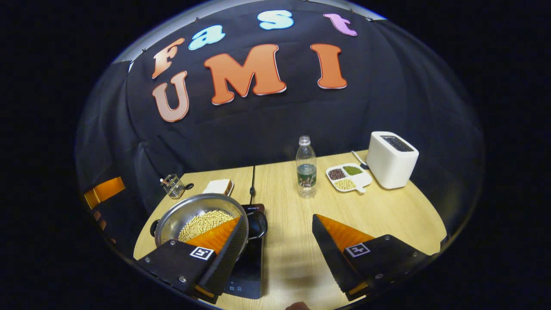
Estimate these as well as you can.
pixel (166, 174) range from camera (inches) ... 27.7
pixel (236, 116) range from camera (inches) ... 23.1
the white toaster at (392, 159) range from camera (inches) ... 11.7
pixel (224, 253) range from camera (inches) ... 2.6
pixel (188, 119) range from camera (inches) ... 22.2
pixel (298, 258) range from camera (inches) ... 8.4
